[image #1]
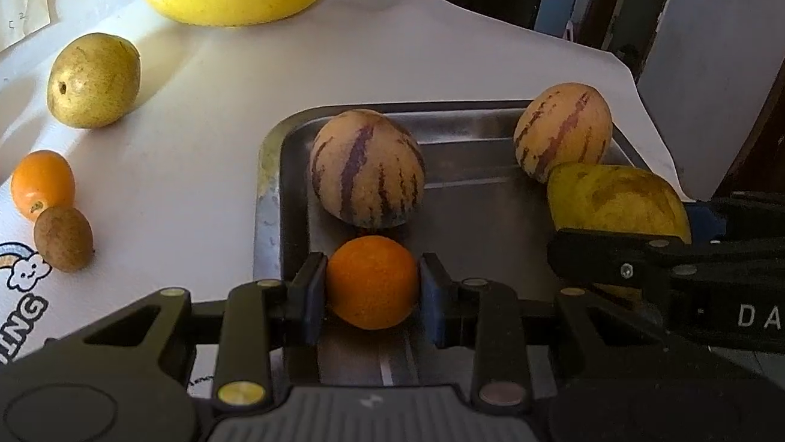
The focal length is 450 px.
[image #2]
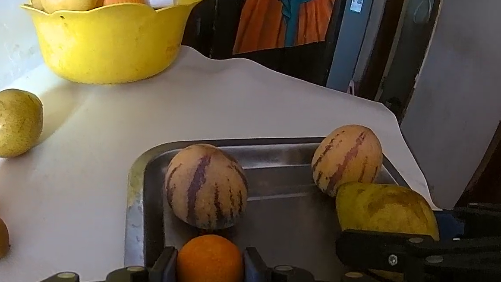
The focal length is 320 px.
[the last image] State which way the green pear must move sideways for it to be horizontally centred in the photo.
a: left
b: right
b
